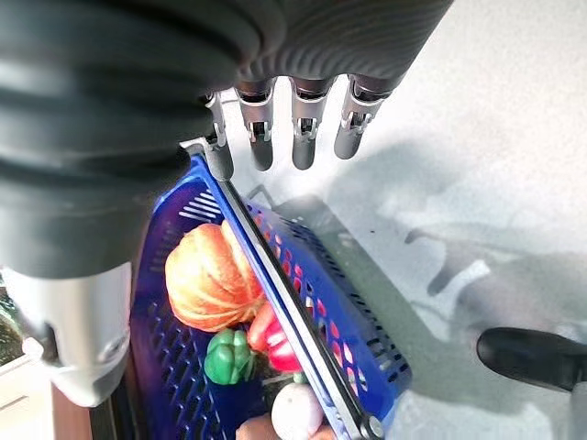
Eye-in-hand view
Of the spot at pixel <326, 406> and the spot at pixel <568, 29>, the one sitting further away is the spot at pixel <568, 29>.
Of the spot at pixel <380, 131> and the spot at pixel <359, 131>, the one sitting further away is the spot at pixel <380, 131>.
Of the spot at pixel <436, 60> and the spot at pixel <339, 150>, the one sitting further away is the spot at pixel <436, 60>.
From the viewpoint of this photo, the spot at pixel <497, 276> is 50.4 cm away.
Between the spot at pixel <568, 29> and the spot at pixel <359, 131>, the distance is 64.8 cm.
